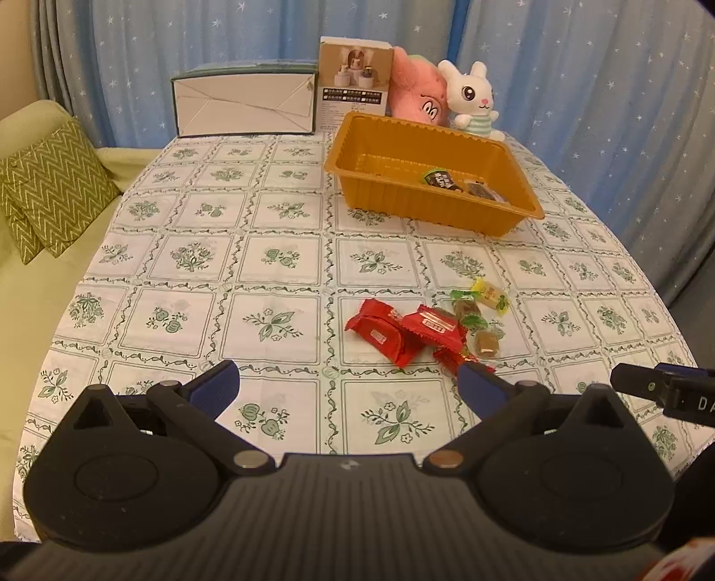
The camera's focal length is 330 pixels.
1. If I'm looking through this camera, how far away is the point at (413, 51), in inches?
It's about 25.2in away.
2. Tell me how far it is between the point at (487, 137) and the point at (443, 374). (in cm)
It's about 53.2cm.
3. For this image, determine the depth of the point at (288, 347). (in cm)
26.7cm.
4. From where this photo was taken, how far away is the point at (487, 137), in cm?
Approximately 58.7cm.
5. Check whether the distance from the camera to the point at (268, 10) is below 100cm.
yes
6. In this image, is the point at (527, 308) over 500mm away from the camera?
no
